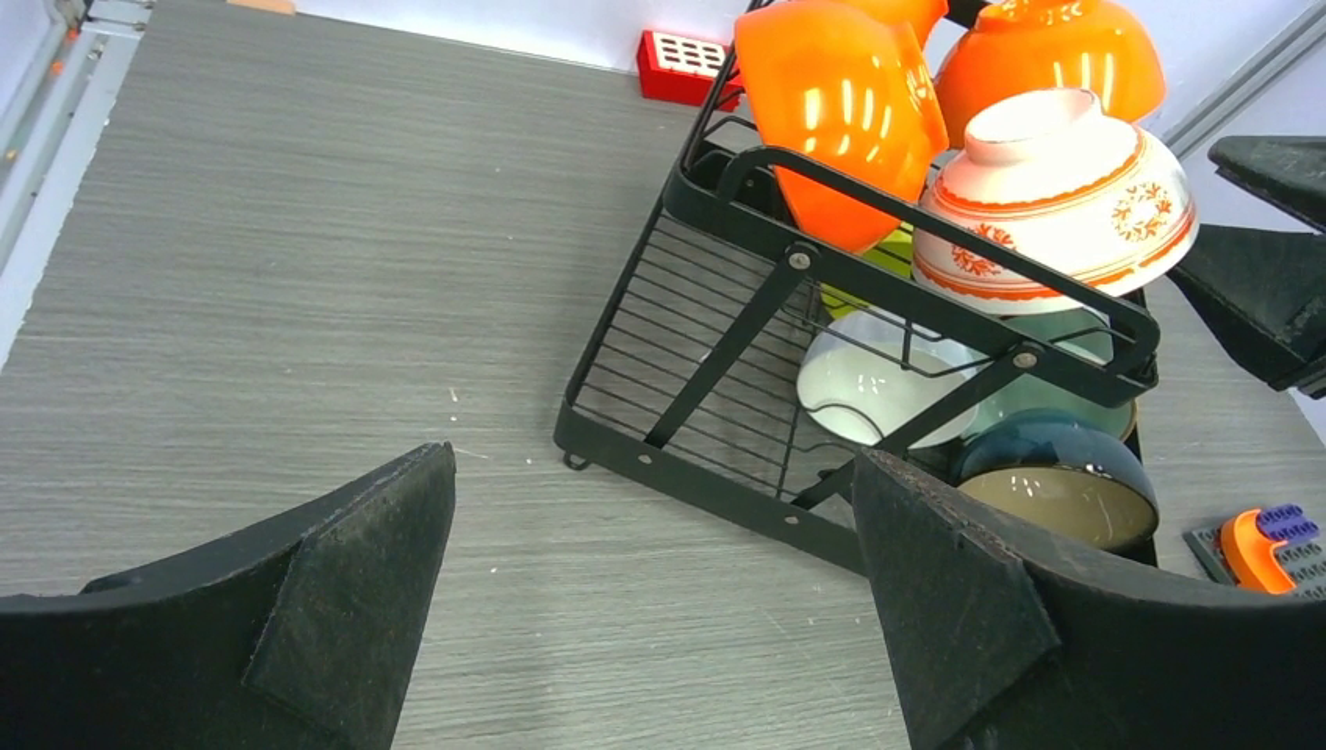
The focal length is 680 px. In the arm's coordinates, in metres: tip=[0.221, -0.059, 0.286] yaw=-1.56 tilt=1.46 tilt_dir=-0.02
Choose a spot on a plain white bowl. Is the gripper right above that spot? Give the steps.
Plain white bowl: pixel (868, 391)
Spot straight below the gripper: (515, 674)
Offset right in the image ≈ 0.223 m
Offset up in the image ≈ 0.192 m
Image right, in the arm's axes = (cos(yaw), sin(yaw)) = (cos(-1.56), sin(-1.56)) = (0.011, -1.000)
Image up, in the arm's axes = (-sin(yaw), cos(yaw)) = (1.000, 0.011)
Move = offset right × image right + offset up × image up = 0.223 × (0.011, -1.000) + 0.192 × (1.000, 0.011) = (0.194, -0.221) m
New position = tip + move = (0.221, -0.059) + (0.194, -0.221) = (0.415, -0.280) m
Length of the move = √(0.194² + (-0.221)²) = 0.294 m
Lined up (within 0.02 m)? 0.294 ≥ 0.02, so no
